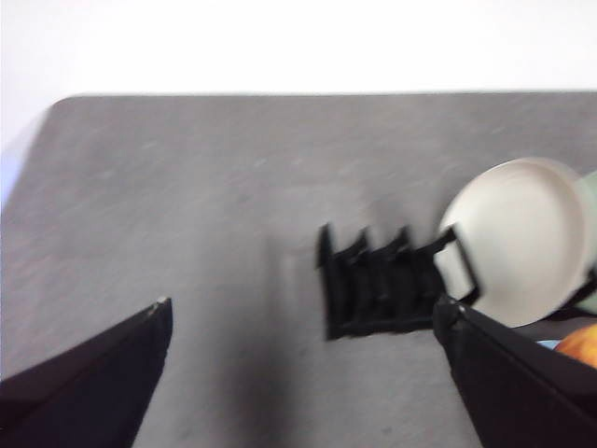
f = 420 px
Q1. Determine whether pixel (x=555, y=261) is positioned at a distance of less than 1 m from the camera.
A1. yep

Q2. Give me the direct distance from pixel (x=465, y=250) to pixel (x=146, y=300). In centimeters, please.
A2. about 40 cm

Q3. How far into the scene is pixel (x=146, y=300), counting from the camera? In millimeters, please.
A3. about 533 mm

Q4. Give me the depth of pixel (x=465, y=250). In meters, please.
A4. about 0.52 m

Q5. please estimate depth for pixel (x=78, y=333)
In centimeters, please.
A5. about 50 cm

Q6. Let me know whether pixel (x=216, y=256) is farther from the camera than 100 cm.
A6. nope

